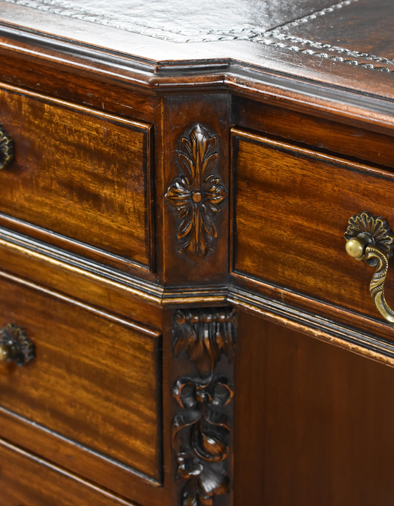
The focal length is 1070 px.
3D distance between the spot at (120,25) and the carved floral rosette at (196,194)	15.3 cm
d(the spot at (341,336), the spot at (282,146))	14.4 cm
farther of the spot at (26,270) and the spot at (282,146)	the spot at (26,270)
the carved floral rosette at (196,194) depth estimate	77.7 cm
camera-to-spot at (341,336) distance	76.9 cm
the spot at (120,25) depth	82.3 cm
